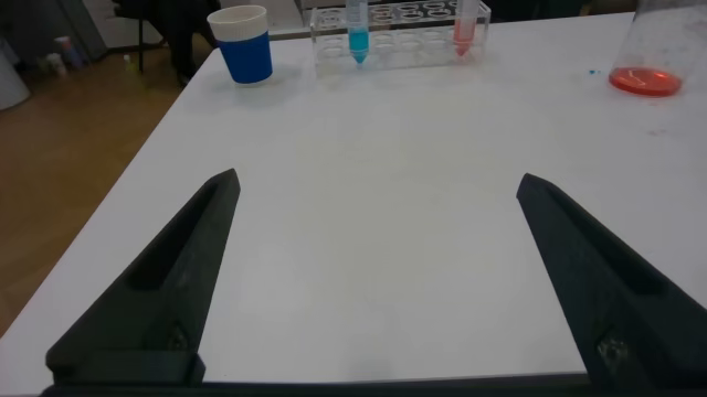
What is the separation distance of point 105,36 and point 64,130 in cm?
121.7

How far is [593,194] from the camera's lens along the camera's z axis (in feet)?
0.999

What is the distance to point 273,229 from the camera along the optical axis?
302 mm

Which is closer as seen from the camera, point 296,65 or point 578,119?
point 578,119

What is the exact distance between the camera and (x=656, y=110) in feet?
1.282

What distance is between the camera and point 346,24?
1.628 ft

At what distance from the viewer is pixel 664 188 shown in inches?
12.02

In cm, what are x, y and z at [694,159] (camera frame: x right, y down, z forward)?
(32.3, -3.5, 32.9)

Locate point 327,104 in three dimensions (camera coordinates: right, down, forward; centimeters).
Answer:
(-2.5, -11.8, 45.2)

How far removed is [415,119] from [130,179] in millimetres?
316

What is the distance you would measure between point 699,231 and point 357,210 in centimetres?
26.4

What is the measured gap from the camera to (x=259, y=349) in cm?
22.8

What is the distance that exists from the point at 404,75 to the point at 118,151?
1.727 m

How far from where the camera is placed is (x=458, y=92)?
0.452 metres

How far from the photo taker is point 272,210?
1.051 feet

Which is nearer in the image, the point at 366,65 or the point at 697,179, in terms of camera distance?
the point at 697,179

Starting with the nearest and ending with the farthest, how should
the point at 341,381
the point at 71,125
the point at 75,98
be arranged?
the point at 341,381
the point at 71,125
the point at 75,98

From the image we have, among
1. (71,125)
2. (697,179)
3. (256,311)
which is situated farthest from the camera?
(71,125)

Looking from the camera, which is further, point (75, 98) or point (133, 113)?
point (75, 98)

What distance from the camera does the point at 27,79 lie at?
2.493 meters

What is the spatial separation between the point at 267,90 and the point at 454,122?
25.6cm

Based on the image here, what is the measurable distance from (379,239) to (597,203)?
7.38 inches

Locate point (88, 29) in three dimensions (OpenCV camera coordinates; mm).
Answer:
(-1913, -1247, 2615)
